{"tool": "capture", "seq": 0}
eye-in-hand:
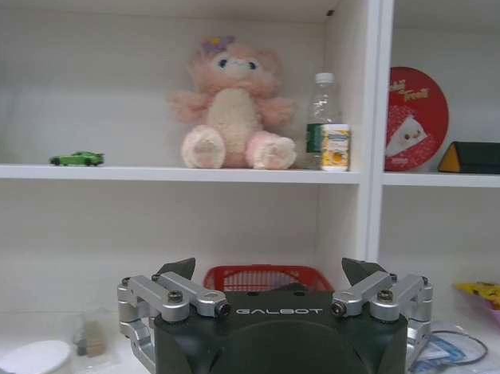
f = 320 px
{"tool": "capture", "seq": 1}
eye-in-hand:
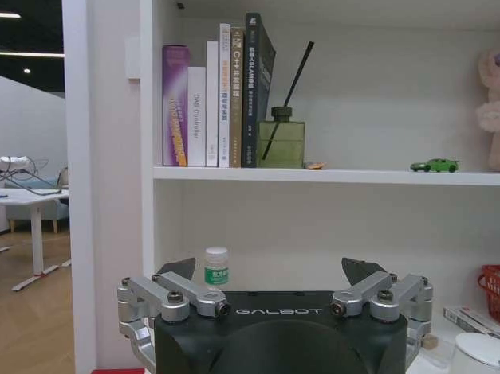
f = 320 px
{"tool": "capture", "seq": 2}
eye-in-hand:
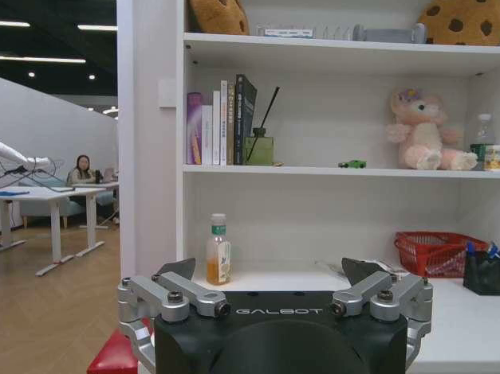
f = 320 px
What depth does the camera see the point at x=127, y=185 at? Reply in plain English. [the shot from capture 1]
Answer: I'd say 73.7 cm.
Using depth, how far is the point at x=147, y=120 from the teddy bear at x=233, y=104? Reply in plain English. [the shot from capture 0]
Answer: Somewhere around 22.4 cm.
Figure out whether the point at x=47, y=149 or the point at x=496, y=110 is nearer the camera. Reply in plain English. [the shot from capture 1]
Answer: Should be the point at x=496, y=110.
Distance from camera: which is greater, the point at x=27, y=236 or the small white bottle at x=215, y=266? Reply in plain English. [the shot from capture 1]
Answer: The point at x=27, y=236 is further away.
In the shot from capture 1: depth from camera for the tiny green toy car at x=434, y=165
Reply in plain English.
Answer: Around 55.5 cm.
